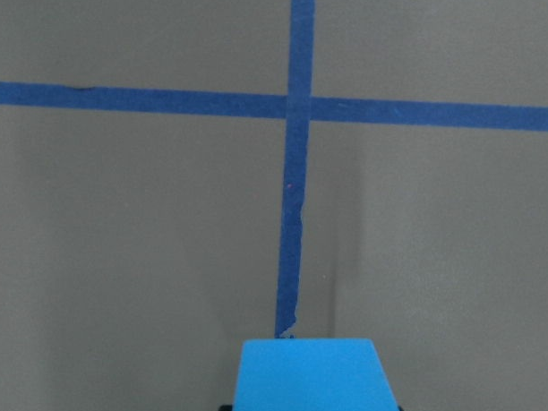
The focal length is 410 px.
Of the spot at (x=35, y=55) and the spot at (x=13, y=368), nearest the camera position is the spot at (x=35, y=55).
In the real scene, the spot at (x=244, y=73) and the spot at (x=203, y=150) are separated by 4 cm, point to point.
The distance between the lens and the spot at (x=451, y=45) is 17 cm.
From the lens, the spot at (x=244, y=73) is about 17 cm away.
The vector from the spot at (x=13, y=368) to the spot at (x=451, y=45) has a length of 25 cm.
